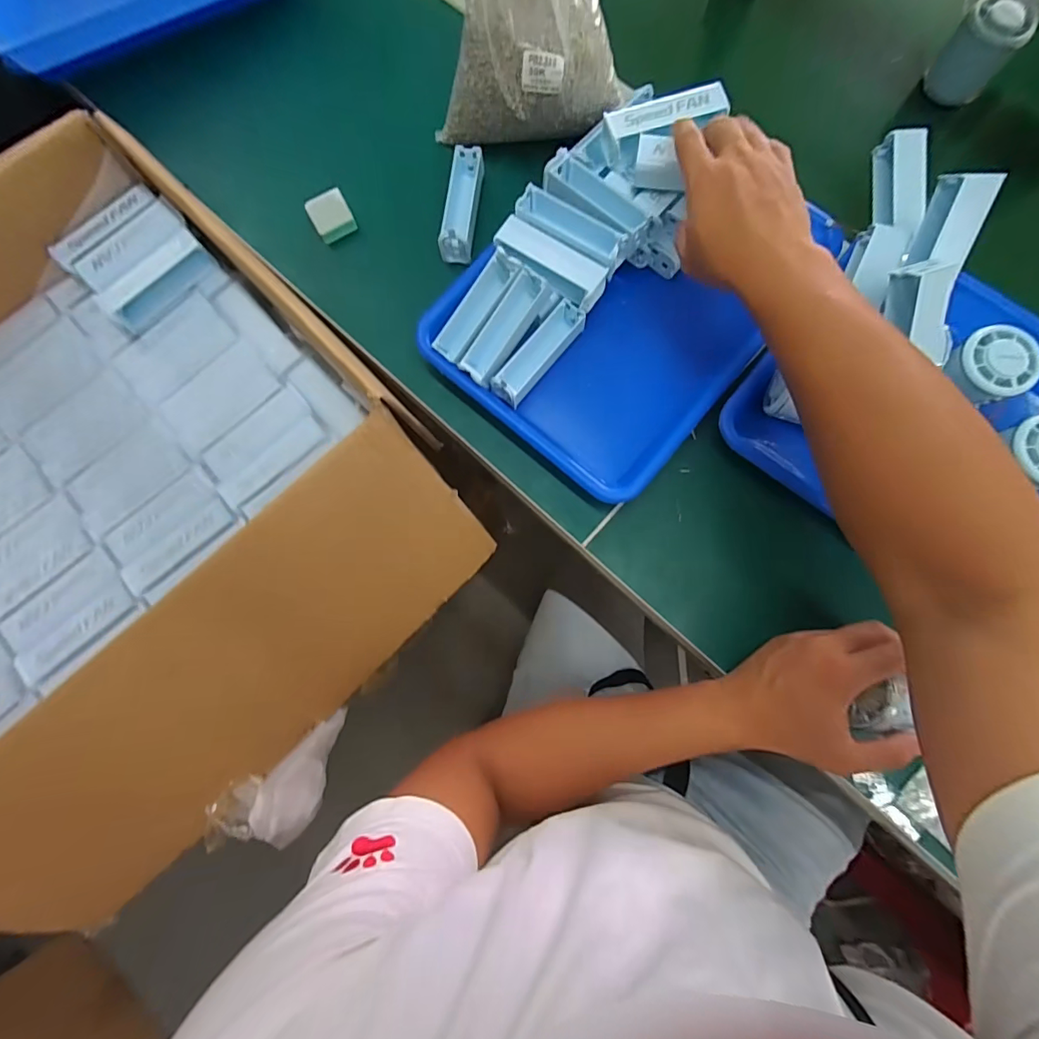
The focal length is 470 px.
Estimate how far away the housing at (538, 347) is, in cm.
42.0
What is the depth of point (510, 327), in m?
0.396
